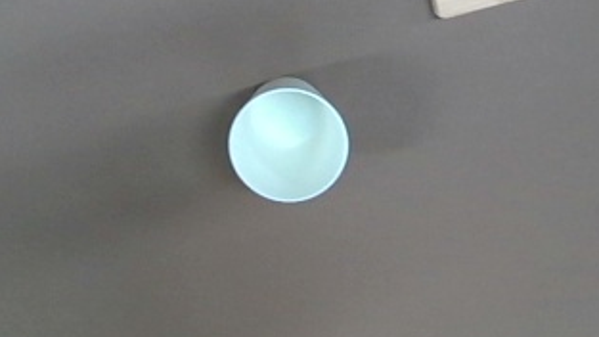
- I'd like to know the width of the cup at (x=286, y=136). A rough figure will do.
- Just about 0.08 meters.
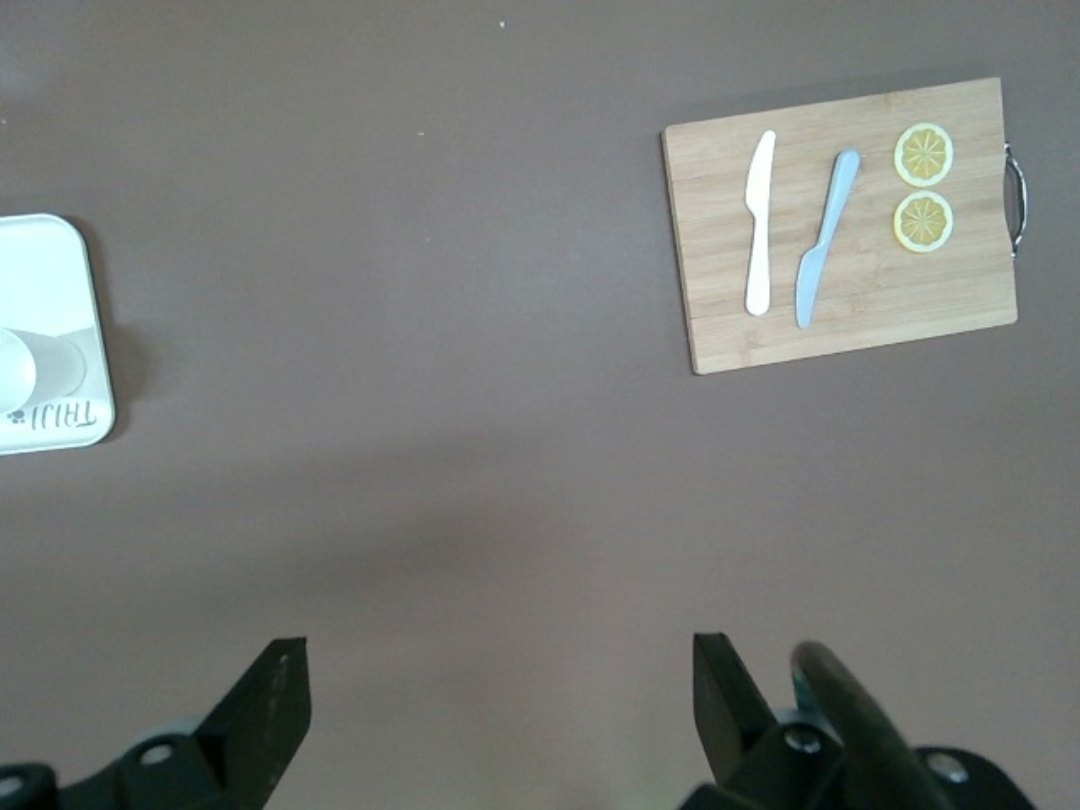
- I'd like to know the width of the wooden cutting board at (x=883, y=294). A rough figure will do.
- Just about 0.33 meters.
